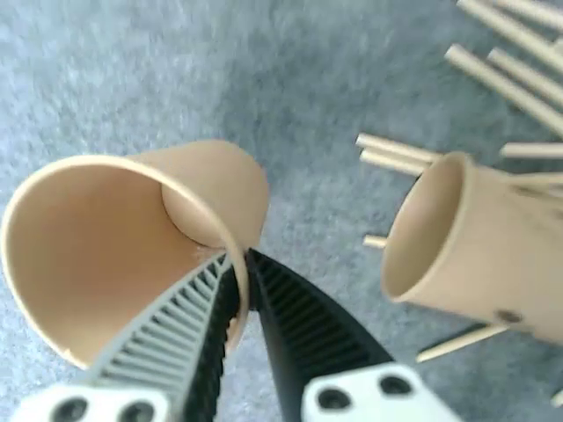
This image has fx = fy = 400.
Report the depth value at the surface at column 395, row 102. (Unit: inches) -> 7.9 in
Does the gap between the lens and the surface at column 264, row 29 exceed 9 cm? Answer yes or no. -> yes
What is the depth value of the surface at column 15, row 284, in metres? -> 0.129 m
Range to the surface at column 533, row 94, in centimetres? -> 19.8 cm
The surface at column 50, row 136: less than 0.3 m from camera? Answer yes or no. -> yes
